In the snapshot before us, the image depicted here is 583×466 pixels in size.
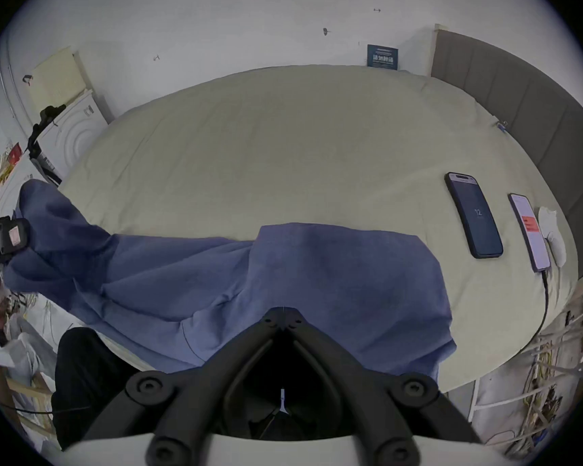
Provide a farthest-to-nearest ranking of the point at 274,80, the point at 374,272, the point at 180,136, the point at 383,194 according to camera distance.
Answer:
the point at 274,80 > the point at 180,136 > the point at 383,194 > the point at 374,272

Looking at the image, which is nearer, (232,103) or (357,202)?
(357,202)

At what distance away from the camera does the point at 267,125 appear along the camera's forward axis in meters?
0.345

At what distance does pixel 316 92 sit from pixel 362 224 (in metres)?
0.421

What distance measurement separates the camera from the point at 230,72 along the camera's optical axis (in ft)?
2.540

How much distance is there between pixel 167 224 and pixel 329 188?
0.786ft

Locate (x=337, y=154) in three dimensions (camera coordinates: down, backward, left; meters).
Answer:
(-0.122, -0.281, -0.073)

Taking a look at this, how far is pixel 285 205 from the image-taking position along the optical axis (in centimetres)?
24.2

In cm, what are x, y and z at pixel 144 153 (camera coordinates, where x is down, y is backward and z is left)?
(-20.2, -37.1, 37.9)

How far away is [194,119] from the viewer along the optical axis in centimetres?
42.5

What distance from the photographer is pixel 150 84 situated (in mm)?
752

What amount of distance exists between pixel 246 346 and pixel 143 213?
31.5cm

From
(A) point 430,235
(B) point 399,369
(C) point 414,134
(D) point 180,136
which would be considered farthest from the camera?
(D) point 180,136

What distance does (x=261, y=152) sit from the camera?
11.88 inches

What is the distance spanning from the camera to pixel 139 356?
14.3cm

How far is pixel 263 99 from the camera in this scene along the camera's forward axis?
17.08 inches

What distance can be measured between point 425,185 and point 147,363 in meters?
0.428

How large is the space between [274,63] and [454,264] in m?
1.117

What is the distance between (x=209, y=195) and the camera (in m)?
0.265

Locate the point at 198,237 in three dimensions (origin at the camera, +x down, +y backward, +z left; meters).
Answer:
(0.006, -0.232, 0.121)

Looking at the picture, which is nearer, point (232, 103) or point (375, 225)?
point (375, 225)

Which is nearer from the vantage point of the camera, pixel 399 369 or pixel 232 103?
pixel 399 369

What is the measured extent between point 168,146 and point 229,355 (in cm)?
47.6
